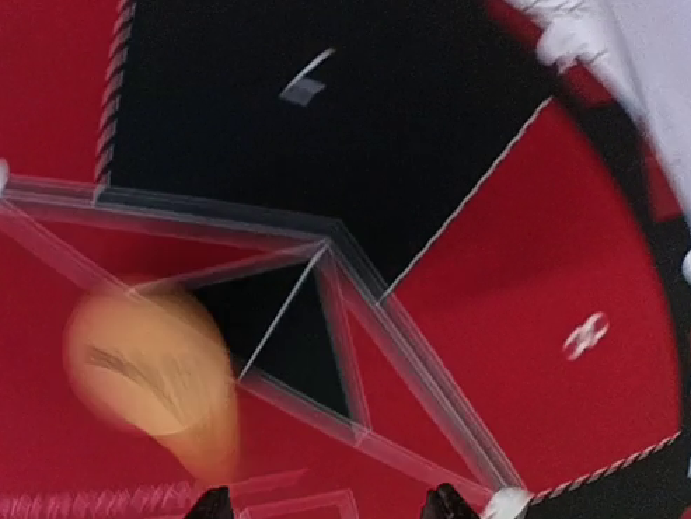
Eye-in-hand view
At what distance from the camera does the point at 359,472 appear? 5.4 in
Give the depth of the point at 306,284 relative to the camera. 5.2 in
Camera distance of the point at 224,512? 3.5 in
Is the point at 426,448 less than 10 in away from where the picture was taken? yes
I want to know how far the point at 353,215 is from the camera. 5.2 in
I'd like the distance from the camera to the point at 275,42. 5.0 in
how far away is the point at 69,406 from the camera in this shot 5.1 in
